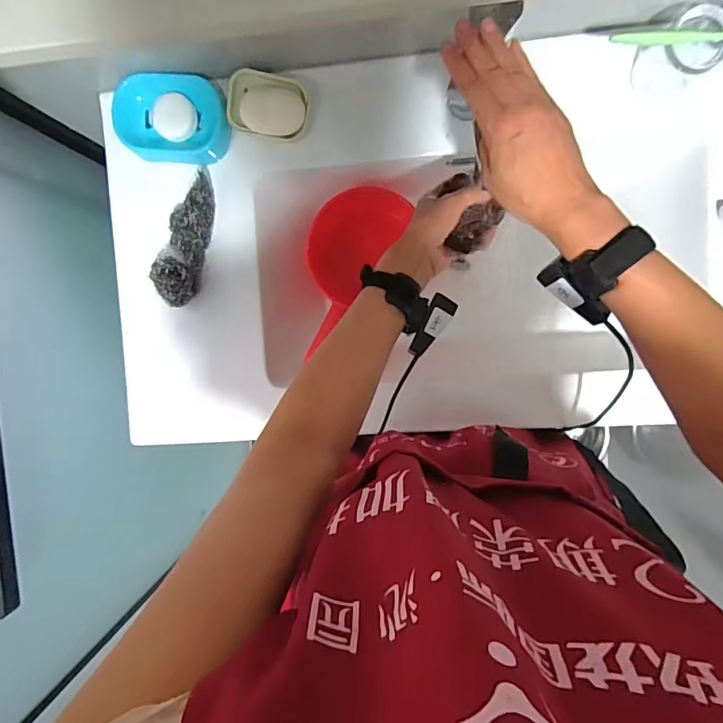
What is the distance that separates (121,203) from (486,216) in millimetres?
506

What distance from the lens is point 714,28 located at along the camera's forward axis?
49.8 cm

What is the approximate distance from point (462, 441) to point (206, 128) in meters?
0.52

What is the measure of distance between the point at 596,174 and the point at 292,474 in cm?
57.2

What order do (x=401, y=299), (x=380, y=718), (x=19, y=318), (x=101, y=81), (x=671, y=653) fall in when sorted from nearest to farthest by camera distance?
1. (x=380, y=718)
2. (x=671, y=653)
3. (x=401, y=299)
4. (x=19, y=318)
5. (x=101, y=81)

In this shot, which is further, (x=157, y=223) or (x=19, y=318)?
(x=157, y=223)

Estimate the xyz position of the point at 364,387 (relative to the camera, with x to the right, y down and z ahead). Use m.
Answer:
(0.003, 0.024, 0.431)

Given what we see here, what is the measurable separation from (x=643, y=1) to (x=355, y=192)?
409 mm

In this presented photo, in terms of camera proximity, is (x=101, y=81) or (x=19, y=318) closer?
(x=19, y=318)

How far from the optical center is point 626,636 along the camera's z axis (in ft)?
0.66

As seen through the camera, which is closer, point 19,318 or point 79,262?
point 19,318

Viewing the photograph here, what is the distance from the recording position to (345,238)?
66.5 centimetres

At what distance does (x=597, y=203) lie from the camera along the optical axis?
1.233ft

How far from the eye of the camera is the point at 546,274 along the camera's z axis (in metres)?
0.44

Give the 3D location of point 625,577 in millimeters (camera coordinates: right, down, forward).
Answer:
(140, 115, 247)

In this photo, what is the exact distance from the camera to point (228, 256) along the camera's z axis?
2.194 feet

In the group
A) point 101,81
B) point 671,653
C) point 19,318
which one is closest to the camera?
point 671,653

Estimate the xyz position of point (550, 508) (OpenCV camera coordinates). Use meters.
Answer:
(0.130, 0.100, 0.316)

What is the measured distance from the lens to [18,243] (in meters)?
0.58

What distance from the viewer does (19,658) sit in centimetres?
58.0

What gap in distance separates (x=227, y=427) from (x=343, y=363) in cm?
37.6

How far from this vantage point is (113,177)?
0.65 m

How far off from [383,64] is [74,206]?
0.47m
